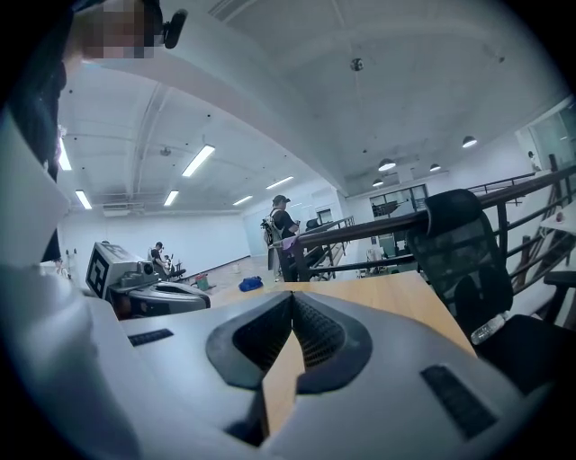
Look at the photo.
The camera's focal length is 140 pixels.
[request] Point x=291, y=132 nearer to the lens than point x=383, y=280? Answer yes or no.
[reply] No.
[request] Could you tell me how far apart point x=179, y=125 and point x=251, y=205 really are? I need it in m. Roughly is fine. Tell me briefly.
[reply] About 5.0m, straight-line.
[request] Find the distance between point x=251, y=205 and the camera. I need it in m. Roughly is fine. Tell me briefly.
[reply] Somewhere near 6.8m.
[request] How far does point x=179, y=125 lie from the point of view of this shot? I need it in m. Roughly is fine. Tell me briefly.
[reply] I'd say 1.9m.
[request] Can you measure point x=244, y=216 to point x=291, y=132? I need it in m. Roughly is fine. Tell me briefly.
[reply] Roughly 6.2m.
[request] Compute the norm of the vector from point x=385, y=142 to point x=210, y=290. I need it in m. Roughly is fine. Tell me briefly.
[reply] 7.1m or so.
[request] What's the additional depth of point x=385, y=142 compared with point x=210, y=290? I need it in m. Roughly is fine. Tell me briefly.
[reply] Point x=385, y=142 is farther by 0.7m.
